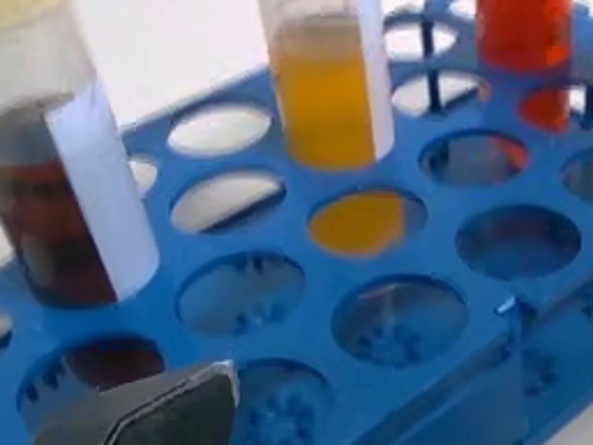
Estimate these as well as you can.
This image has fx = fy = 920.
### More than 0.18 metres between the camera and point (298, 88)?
yes

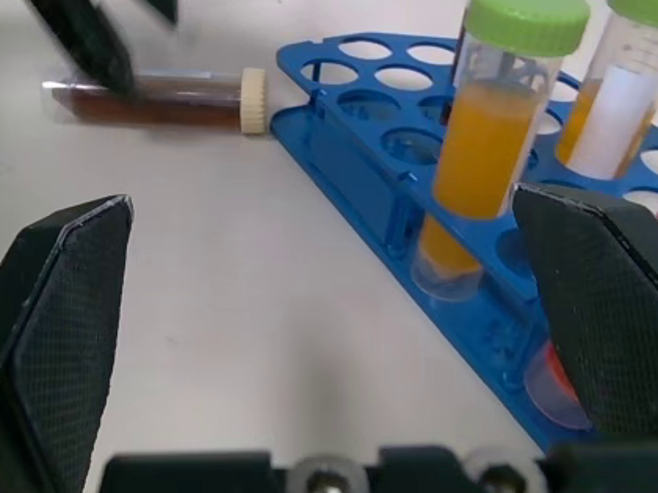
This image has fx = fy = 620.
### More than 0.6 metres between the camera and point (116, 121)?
no

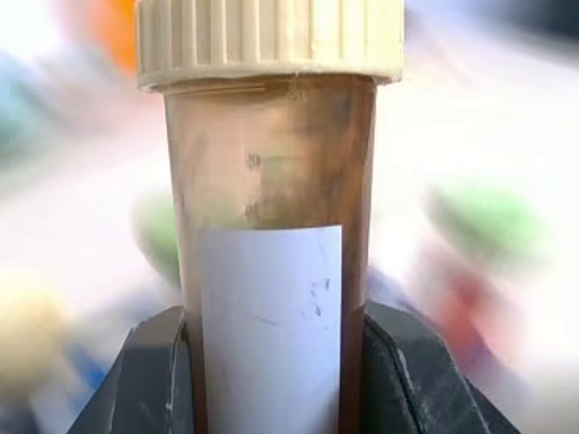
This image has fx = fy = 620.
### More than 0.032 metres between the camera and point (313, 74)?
yes

